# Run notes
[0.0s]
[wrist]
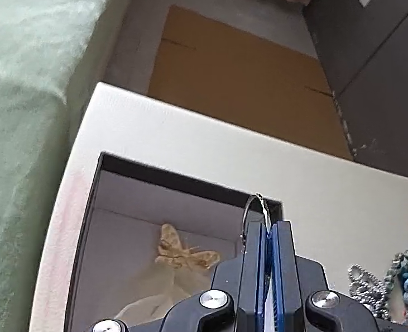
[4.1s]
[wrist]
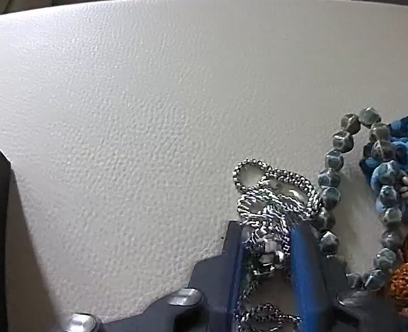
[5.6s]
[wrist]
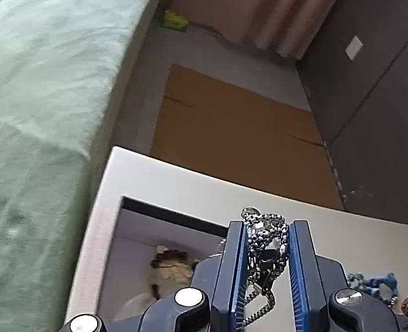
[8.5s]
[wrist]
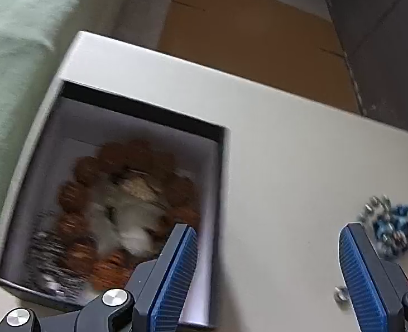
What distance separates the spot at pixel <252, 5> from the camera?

1129 millimeters.

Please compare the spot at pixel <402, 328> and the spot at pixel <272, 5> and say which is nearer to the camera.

The spot at pixel <402, 328>.

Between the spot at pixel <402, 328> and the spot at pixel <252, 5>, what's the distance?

1233 millimeters.

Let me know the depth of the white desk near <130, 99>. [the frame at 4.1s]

154 millimeters.

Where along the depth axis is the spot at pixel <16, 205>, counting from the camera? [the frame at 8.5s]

139 millimeters.

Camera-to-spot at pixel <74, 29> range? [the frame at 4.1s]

172 millimeters.

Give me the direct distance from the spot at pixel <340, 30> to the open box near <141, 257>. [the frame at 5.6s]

1445 millimeters.

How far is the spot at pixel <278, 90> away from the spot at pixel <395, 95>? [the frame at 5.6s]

608 millimeters.

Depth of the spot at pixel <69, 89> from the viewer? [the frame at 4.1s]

154 millimeters.

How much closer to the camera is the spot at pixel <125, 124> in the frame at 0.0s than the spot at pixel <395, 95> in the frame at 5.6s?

714 millimeters.

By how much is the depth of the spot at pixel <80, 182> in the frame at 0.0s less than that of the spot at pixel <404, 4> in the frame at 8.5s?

640 millimeters.

